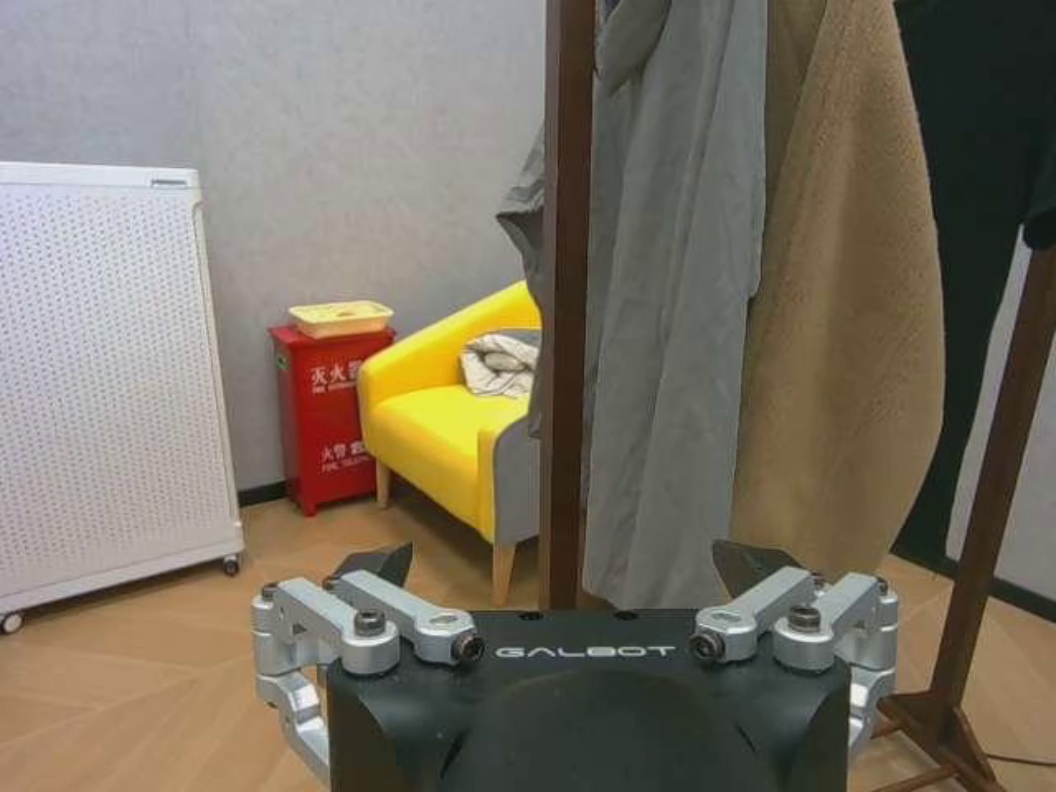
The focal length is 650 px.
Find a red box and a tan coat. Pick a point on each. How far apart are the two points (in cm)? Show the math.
Red box: pixel (327, 461), depth ~ 204.4 cm
Tan coat: pixel (842, 403), depth ~ 49.5 cm
Difference in the image plane ~ 90.2 cm
Depth difference = 204.4 - 49.5 = 154.9 cm
Straight-line distance = sqrt(difference in the image plane**2 + depth difference**2) = sqrt(90.2**2 + 154.9**2) = 179.2 cm
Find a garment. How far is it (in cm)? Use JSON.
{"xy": [980, 56], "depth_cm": 65.9}
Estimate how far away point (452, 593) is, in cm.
170.7
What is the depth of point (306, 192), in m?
2.03
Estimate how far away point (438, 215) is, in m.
2.31
